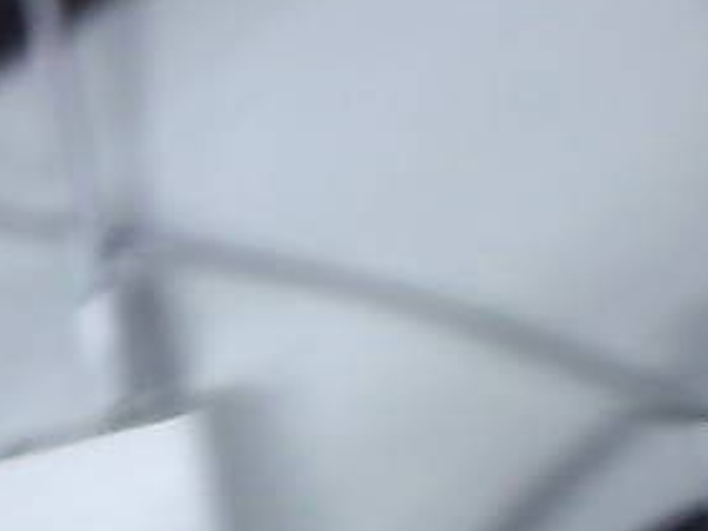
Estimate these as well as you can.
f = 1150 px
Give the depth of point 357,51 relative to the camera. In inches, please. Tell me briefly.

Roughly 7.3 inches.

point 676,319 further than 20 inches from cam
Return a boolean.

False

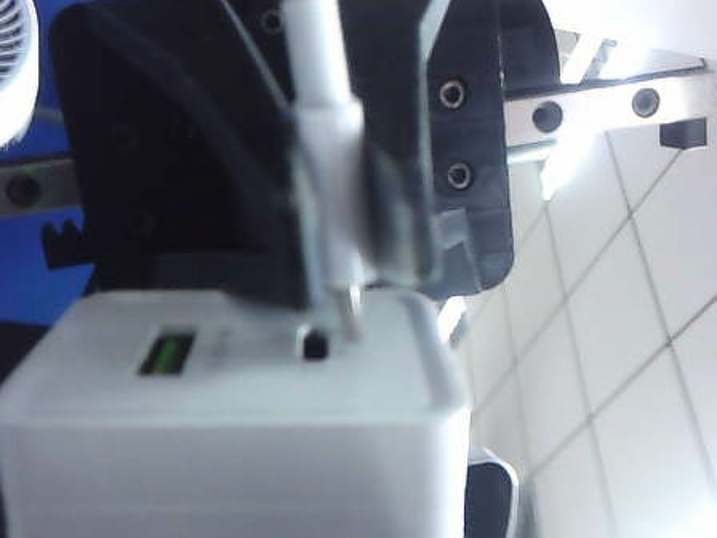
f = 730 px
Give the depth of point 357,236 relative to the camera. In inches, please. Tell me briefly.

Roughly 3.5 inches.

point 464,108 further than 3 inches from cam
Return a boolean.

True

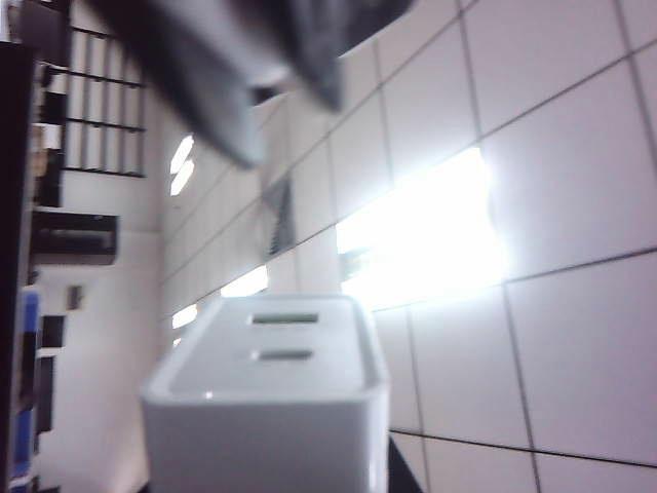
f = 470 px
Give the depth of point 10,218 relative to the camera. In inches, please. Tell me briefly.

Roughly 13.6 inches.

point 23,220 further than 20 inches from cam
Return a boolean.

False

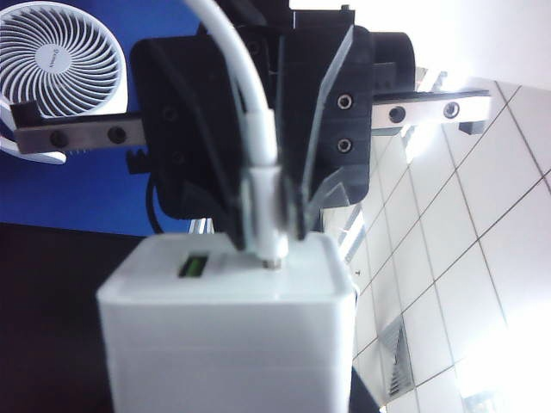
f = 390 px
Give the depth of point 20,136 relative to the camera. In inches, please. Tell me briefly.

Roughly 6.0 inches.

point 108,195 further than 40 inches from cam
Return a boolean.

False

